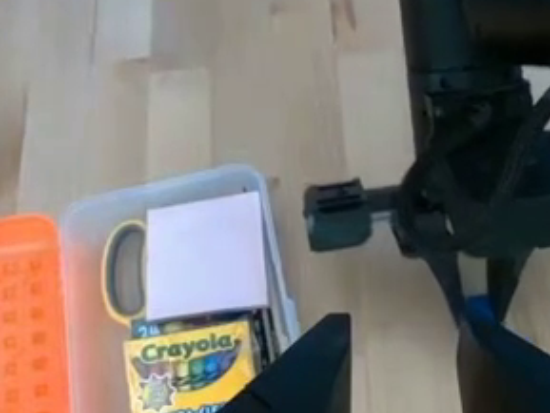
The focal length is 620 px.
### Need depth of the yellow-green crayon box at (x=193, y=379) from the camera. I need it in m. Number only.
0.343

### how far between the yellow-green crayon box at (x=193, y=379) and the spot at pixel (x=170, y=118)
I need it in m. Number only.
0.204

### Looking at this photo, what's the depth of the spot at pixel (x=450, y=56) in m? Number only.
0.272

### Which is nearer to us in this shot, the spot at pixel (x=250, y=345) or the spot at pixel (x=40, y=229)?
spot at pixel (x=250, y=345)

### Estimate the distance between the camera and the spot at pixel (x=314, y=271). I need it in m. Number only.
0.399

